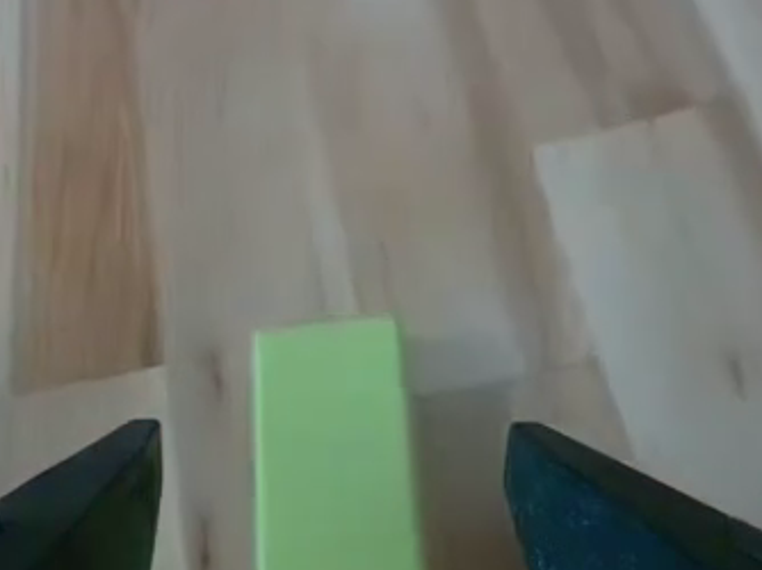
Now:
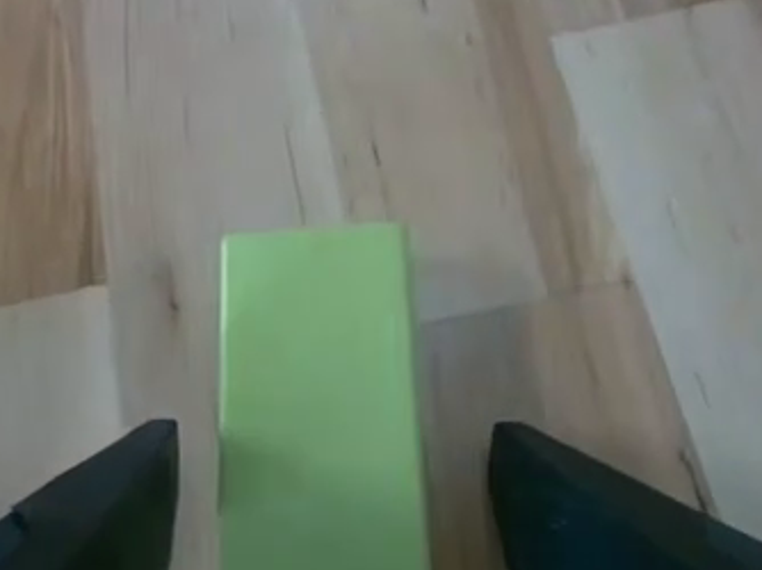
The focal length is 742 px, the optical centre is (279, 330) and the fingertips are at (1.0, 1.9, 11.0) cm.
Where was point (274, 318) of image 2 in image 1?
[297, 398]
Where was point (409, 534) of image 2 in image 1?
[404, 564]
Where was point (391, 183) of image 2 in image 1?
[392, 275]
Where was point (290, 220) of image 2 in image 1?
[312, 311]
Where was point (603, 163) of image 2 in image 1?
[574, 258]
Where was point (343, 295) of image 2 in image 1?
[349, 380]
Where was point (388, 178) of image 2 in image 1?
[391, 271]
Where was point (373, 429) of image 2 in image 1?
[373, 489]
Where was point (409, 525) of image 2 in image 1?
[404, 556]
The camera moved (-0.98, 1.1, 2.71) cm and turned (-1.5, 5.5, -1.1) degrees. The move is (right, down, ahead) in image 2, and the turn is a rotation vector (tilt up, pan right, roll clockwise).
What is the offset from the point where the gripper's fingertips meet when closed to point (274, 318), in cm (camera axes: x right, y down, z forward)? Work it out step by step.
Same point in image 1: (297, 398)
Lens distortion: small
Corrected for the turn = (297, 398) rotated by (1.5, -5.5, 1.1) degrees = (225, 378)
Shift in y = 378 - 318 = 60 px
Pixels from centre = 378 - 330 = 48 px
Depth = (focal length * move down - pixels from centre * move ahead) / shift = (742 * 1.1 - 48 * 2.71) / 60 = (816.2 - 130.08) / 60 = 686.12 / 60 = 11.4 cm
Right of the camera = (x - centre x) * depth / focal length = (274 - 279) * 11.4 / 742 = -0.1 cm
Down from the camera = (y - centre y) * depth / focal length = (318 - 330) * 11.4 / 742 = -0.2 cm
Offset = (right, down, depth) - fingertips = (-0.1, -0.2, 11.4) - (1.0, 1.9, 11.0) = (-1.1, -2.1, 0.4) cm
Between the fingers? no
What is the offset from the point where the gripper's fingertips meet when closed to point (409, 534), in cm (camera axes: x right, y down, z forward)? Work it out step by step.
Same point in image 1: (404, 564)
Lens distortion: small
Corrected for the turn = (404, 564) rotated by (1.5, -5.5, 1.1) degrees = (327, 542)
Shift in x = 327 - 409 = -82 px
Pixels from centre = 327 - 279 = 48 px
Depth = (focal length * move right - pixels from centre * move ahead) / shift = (742 * (-0.98) - 48 * 2.71) / (-82) = (-727.16 - 130.08) / (-82) = -857.24 / (-82) = 10.5 cm
Right of the camera = (x - centre x) * depth / focal length = (409 - 279) * 10.5 / 742 = 1.8 cm
Down from the camera = (y - centre y) * depth / focal length = (534 - 330) * 10.5 / 742 = 2.9 cm
Offset = (right, down, depth) - fingertips = (1.8, 2.9, 10.5) - (1.0, 1.9, 11.0) = (0.8, 1.0, -0.5) cm
Between the fingers? yes
